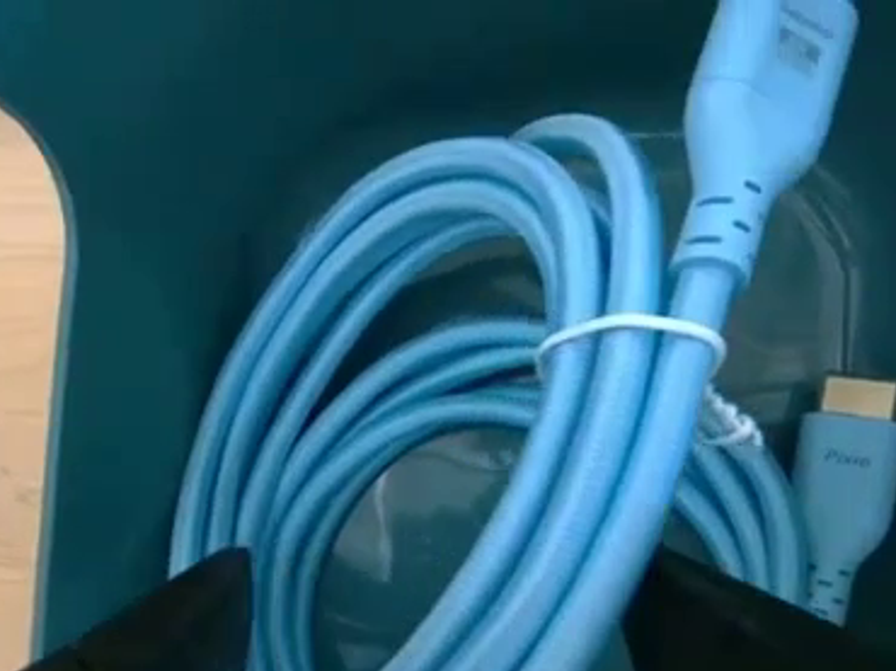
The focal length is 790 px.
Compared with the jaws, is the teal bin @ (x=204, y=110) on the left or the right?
left
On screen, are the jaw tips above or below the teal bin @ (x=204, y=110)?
below
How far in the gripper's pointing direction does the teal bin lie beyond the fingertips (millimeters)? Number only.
77
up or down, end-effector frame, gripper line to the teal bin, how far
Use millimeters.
up: 63
